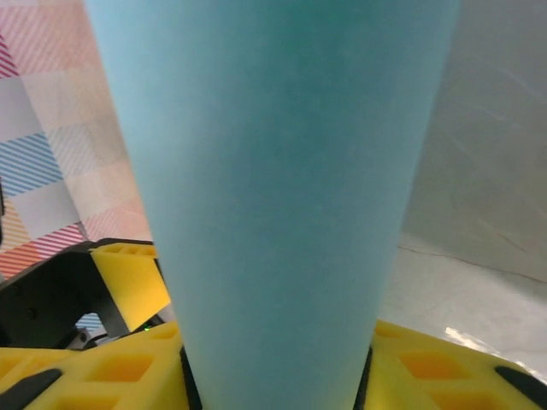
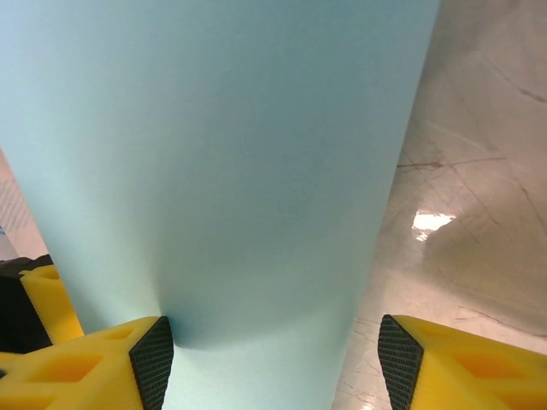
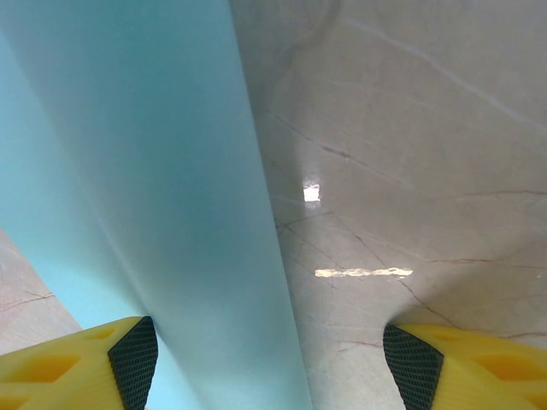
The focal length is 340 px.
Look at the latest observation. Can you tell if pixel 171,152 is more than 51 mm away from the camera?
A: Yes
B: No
A

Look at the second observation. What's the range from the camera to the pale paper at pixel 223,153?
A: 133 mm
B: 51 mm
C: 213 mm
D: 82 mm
D

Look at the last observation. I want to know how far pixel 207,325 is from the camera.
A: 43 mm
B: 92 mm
B

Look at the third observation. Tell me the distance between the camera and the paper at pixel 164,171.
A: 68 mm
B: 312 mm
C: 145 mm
A

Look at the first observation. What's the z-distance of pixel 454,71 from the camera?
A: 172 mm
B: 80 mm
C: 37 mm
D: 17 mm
B

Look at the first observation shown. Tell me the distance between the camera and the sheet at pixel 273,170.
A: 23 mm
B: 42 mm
B

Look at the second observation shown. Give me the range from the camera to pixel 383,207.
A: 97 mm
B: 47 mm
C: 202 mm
A

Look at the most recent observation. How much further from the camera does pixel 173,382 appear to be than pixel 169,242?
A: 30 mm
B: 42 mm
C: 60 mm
B

